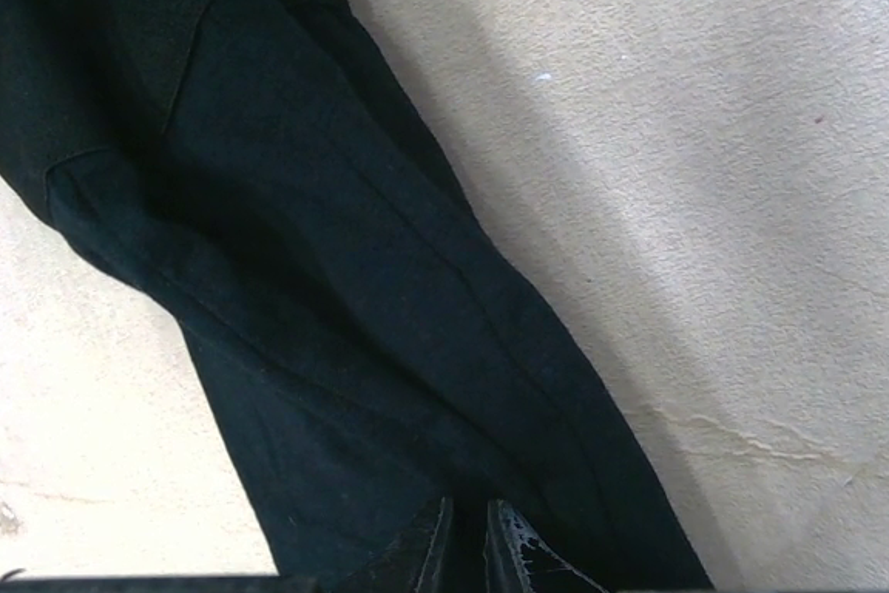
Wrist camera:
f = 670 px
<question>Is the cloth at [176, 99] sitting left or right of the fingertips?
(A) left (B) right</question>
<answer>A</answer>
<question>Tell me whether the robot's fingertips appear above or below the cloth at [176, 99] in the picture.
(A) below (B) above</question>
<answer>A</answer>
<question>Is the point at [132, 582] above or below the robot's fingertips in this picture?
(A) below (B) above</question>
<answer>A</answer>
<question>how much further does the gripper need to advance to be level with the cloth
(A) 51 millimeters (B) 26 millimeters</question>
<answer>A</answer>
